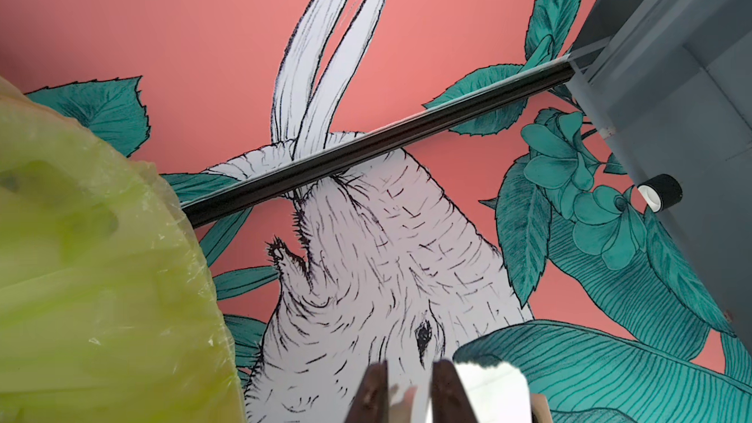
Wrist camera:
Q: The green liner at 50,272: nearer than 200 mm to the end effector's fingertips? Return JSON.
A: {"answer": false}
